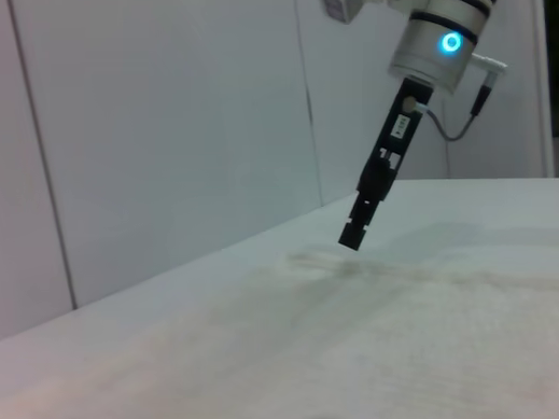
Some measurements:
Operator: Looking at this photo, is the cloth near 373,348 or the point at 117,191 farther from where the picture was taken?
Robot: point at 117,191
Operator: what is distance of the point at 242,213 to the camera
In millimetres, please. Number only.
Robot: 836
Operator: which is nearer, the point at 206,122 or the point at 434,113
Robot: point at 206,122
